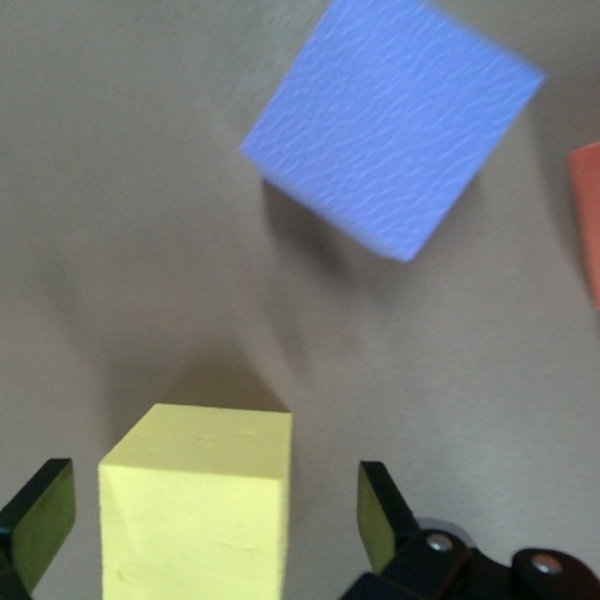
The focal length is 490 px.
To avoid the purple foam block @ (x=396, y=100), the gripper should sidestep left.
If the purple foam block @ (x=396, y=100) were picked up and set down at the yellow block @ (x=196, y=480), it would have traveled across the image to the left.
The purple foam block @ (x=396, y=100) is the target; the vertical direction the yellow block @ (x=196, y=480) needs to travel in the image is up.
